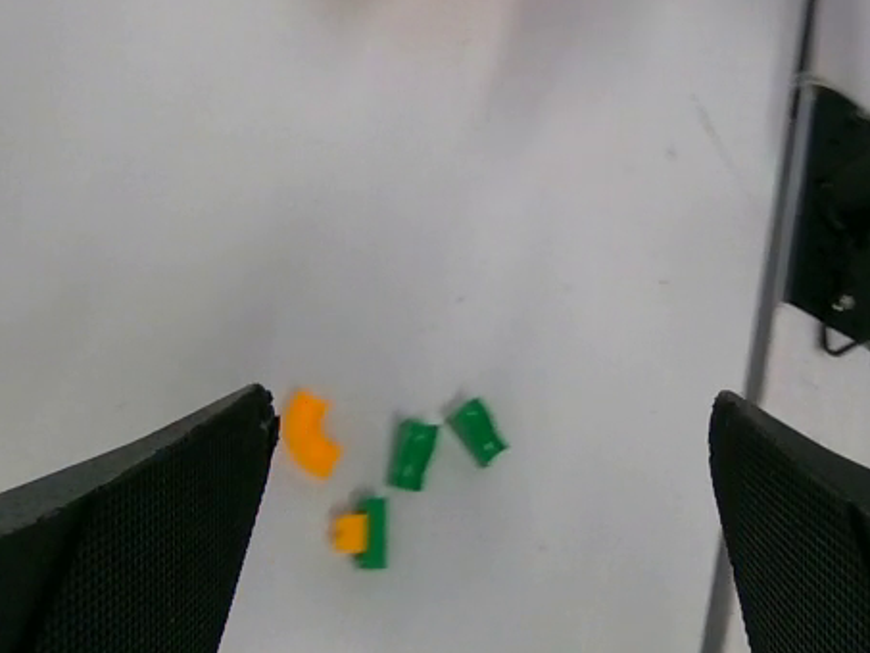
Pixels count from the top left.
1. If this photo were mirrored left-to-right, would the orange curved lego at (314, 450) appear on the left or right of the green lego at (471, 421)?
right
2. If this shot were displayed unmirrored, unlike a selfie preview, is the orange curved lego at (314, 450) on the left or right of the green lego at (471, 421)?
left
